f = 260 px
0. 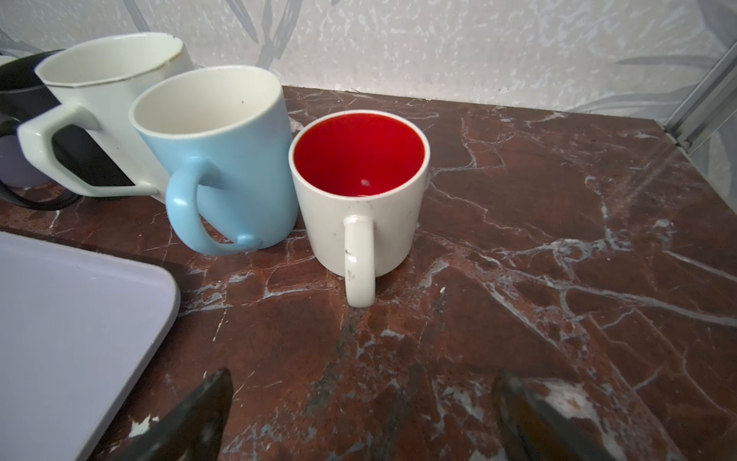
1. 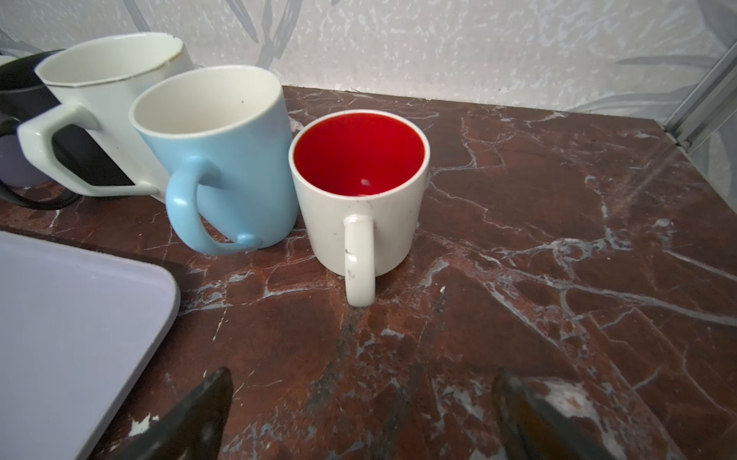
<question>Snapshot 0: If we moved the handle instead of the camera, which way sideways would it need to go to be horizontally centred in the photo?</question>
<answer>right</answer>
